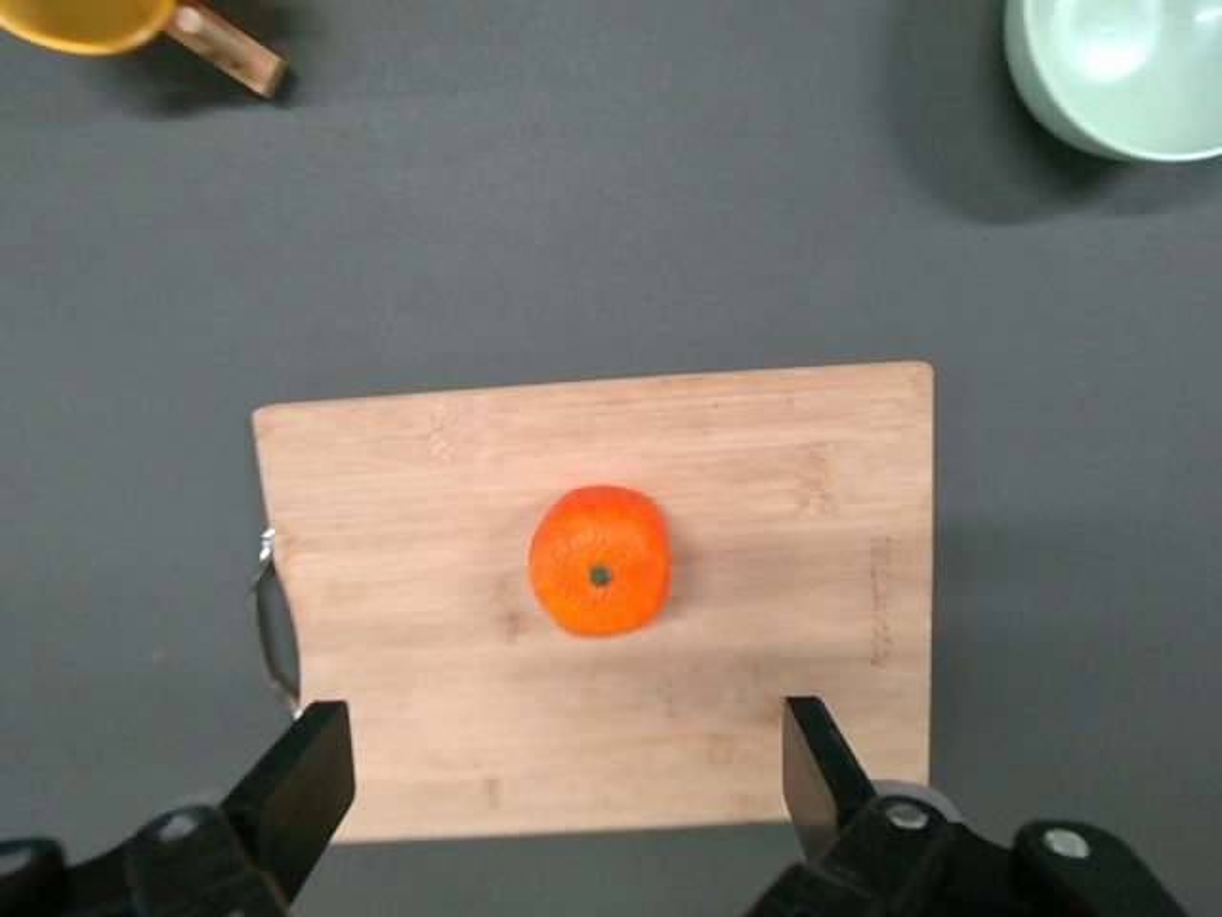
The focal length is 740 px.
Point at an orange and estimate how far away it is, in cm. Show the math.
Location: (600, 545)
Edges: (599, 486), (599, 635)
Size in the image = 635 − 486 = 149 px
Actual size ≈ 6.8 cm
Depth = focal length × actual size ÷ size in the image = 740 × 6.8 ÷ 149 = 33.8 cm
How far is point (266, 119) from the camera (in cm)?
34.8
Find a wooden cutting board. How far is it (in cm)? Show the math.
Location: (499, 725)
Edges: (297, 624), (929, 585)
Size in the image = √((929 − 297)² + (624 − 585)²) = 633 px
Actual size ≈ 32.4 cm
Depth = focal length × actual size ÷ size in the image = 740 × 32.4 ÷ 633 = 37.9 cm
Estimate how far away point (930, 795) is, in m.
0.397
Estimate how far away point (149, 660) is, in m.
0.396
